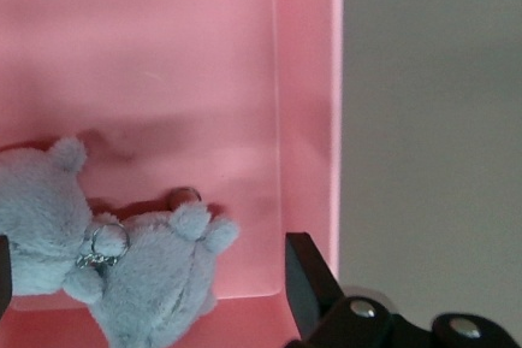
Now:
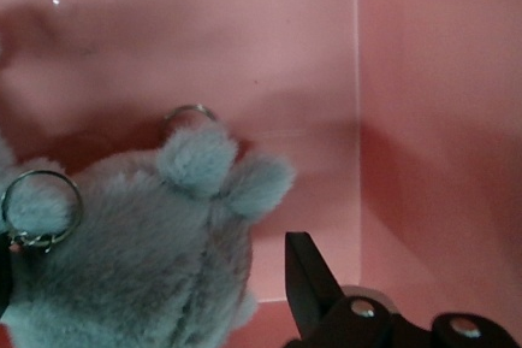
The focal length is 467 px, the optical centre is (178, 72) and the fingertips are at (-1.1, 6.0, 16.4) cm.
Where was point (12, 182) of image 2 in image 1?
[98, 229]
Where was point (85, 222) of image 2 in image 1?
[132, 250]
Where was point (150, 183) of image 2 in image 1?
[166, 231]
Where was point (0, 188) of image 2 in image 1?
[91, 232]
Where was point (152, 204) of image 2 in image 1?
[166, 242]
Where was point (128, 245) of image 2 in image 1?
[154, 262]
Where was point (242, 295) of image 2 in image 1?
[208, 293]
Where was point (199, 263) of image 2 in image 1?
[188, 273]
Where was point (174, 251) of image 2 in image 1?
[176, 266]
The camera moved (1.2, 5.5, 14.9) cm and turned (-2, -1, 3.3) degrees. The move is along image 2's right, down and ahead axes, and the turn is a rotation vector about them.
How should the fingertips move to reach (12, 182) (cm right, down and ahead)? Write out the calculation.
In image 1: (98, 229)
Lens distortion: small
Without the rotation = (98, 229) rotated by (2, 1, -3.3) degrees = (116, 215)
Parallax in x = 116 − 12 = 104 px
Pixels from centre = 116 − 178 = -62 px
Depth = (focal length × move right − pixels from centre × move ahead) ÷ parallax = (467 × 1.2 − (-62) × 14.9) ÷ 104 = (560.4 − (-923.8)) ÷ 104 = 1484.2 ÷ 104 = 14.3 cm
Right of the camera = (x − centre x) × depth ÷ focal length = (12 − 178) × 14.3 ÷ 467 = -5.1 cm
Down from the camera = (y − centre y) × depth ÷ focal length = (182 − 72) × 14.3 ÷ 467 = 3.4 cm
Offset = (right, down, depth) − fingertips = (-5.1, 3.4, 14.3) − (-1.1, 6.0, 16.4) = (-4.0, -2.6, -2.1) cm
Between the fingers? no
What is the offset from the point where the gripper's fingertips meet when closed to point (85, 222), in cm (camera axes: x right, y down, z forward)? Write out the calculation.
In image 1: (132, 250)
Lens distortion: small
Without the rotation = (132, 250) rotated by (2, 1, -3.3) degrees = (150, 233)
Parallax in x = 150 − 85 = 65 px
Pixels from centre = 150 − 178 = -28 px
Depth = (focal length × move right − pixels from centre × move ahead) ÷ parallax = (467 × 1.2 − (-28) × 14.9) ÷ 65 = (560.4 − (-417.2)) ÷ 65 = 977.6 ÷ 65 = 15.0 cm
Right of the camera = (x − centre x) × depth ÷ focal length = (85 − 178) × 15.0 ÷ 467 = -3.0 cm
Down from the camera = (y − centre y) × depth ÷ focal length = (222 − 72) × 15.0 ÷ 467 = 4.8 cm
Offset = (right, down, depth) − fingertips = (-3.0, 4.8, 15.0) − (-1.1, 6.0, 16.4) = (-1.9, -1.2, -1.4) cm
Between the fingers? maybe
